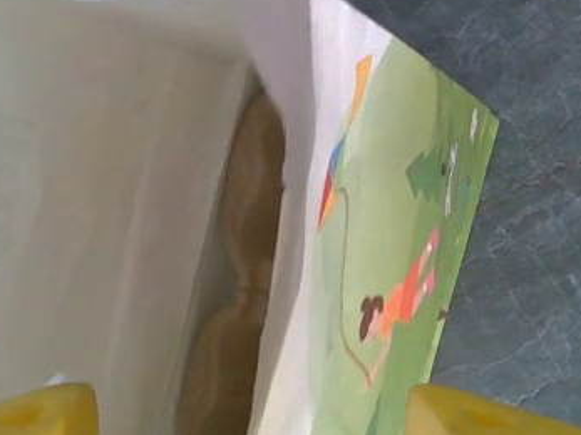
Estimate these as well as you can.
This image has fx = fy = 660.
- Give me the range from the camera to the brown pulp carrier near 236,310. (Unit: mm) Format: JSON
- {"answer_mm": 319}
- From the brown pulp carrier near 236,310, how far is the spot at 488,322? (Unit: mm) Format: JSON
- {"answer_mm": 118}
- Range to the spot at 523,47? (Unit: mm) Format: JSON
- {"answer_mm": 304}
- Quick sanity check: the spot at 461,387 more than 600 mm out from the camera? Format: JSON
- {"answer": false}
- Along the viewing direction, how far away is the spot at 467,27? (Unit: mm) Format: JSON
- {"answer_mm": 312}
